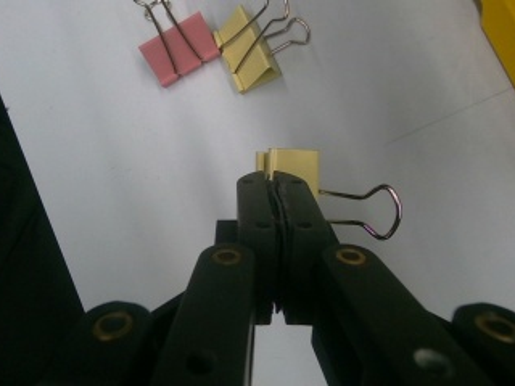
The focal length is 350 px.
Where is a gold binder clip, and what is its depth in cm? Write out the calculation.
Position in the image: (240, 36)
Edge pixels: (224, 57), (302, 20)
Size in pixels = √((302 - 224)² + (57 - 20)²) = 86 px
Real size ≈ 5.4 cm
Depth = focal length × real size / size in pixels = 350 × 5.4 / 86 = 22.0 cm
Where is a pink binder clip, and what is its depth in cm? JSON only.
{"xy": [182, 47], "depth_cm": 20.6}
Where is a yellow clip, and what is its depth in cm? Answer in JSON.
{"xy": [295, 161], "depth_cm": 14.0}
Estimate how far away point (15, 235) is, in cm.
30.5
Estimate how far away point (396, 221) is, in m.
0.20
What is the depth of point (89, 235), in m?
0.22
